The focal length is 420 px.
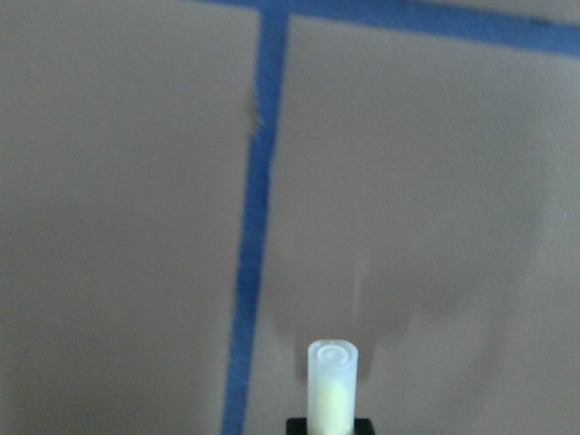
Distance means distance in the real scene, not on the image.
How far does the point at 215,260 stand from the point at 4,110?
0.314 feet

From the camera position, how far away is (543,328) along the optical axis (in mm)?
171

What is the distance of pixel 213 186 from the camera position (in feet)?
0.525

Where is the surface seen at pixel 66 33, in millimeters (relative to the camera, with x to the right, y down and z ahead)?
(-79, -64, 148)

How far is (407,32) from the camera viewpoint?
14.5cm

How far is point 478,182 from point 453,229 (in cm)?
2.0

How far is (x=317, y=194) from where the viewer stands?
16.0 centimetres

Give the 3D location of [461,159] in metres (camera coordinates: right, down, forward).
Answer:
(0.063, -0.021, 0.155)

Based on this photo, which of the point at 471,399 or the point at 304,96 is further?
the point at 471,399

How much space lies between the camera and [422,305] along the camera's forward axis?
0.558 feet

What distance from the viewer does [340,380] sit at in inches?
5.34

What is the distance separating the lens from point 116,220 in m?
0.164

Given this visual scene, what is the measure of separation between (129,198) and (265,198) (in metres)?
0.053

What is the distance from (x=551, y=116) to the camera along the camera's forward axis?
15.1 centimetres

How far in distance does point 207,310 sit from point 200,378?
0.032 m

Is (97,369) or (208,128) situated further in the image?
(97,369)

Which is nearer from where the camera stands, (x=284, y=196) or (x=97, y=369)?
(x=284, y=196)

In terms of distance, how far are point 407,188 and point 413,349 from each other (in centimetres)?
6.8

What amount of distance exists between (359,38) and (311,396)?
123 mm

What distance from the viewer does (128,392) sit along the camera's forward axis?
0.183 metres

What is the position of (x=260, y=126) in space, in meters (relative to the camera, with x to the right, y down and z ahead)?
(-0.011, -0.033, 0.154)
